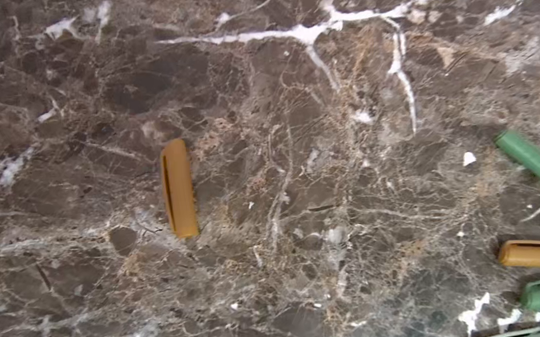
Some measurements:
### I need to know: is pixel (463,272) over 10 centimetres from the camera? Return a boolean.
True

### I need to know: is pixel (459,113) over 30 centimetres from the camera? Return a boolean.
False

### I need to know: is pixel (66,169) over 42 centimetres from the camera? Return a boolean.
False

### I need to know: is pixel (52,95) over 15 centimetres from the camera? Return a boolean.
True

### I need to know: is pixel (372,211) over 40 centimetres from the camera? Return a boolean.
False

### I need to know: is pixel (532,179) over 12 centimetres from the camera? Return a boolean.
True

